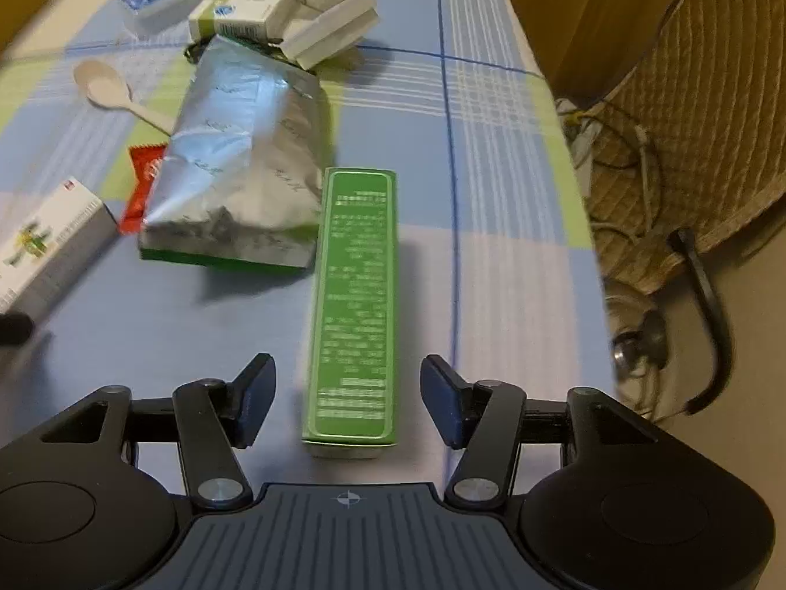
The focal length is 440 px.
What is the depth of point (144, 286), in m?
0.215
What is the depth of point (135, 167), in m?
0.239
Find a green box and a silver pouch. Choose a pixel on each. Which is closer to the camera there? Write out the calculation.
Green box: at (356, 298), depth ≈ 15.0 cm
Silver pouch: at (241, 164), depth ≈ 19.6 cm
Compare the depths: 15.0 < 19.6
Closer to the camera: green box
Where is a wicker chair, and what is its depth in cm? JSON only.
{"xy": [699, 88], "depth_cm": 49.2}
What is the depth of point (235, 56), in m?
0.249
